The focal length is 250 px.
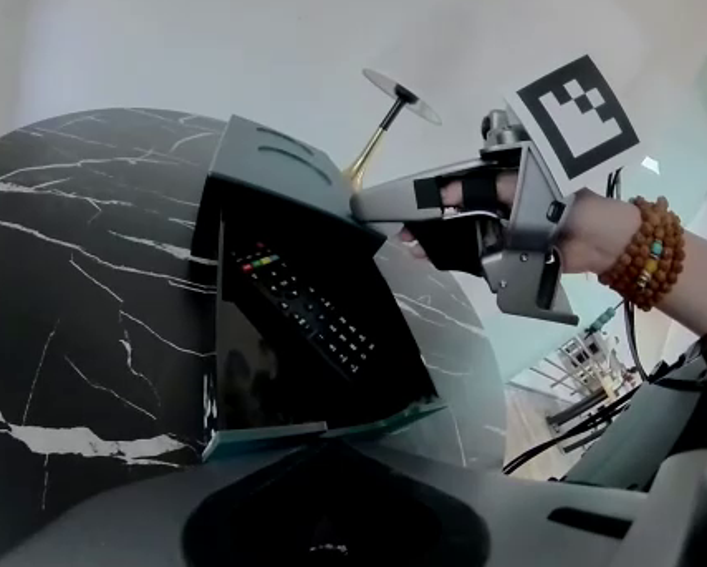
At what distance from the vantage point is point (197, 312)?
13.9 cm

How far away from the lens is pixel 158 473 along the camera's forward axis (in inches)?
2.68

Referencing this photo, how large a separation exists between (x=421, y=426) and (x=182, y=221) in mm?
268

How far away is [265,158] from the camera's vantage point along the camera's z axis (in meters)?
0.210

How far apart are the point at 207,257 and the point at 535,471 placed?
3.067m

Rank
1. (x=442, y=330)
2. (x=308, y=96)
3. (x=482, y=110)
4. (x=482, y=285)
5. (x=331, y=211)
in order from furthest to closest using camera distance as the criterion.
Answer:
(x=482, y=285), (x=482, y=110), (x=308, y=96), (x=442, y=330), (x=331, y=211)

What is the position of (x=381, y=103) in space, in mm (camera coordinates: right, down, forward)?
(80, -461, 585)

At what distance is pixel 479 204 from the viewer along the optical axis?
149mm

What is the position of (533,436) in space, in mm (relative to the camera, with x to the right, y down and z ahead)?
(1994, 1557, 2110)

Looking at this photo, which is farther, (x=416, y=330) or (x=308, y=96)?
(x=308, y=96)

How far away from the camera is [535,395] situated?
2.824 meters

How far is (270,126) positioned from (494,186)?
2.043ft

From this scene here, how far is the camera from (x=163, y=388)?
0.095 m

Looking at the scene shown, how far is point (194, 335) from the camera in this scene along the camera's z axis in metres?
0.127

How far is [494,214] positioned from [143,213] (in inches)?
10.44

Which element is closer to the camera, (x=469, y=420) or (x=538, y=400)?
(x=469, y=420)

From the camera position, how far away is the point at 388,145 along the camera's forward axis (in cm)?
65.4

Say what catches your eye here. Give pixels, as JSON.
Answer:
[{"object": "beaded bracelet", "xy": [643, 247]}, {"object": "container", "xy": [275, 385]}, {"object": "remote control", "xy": [307, 307]}]
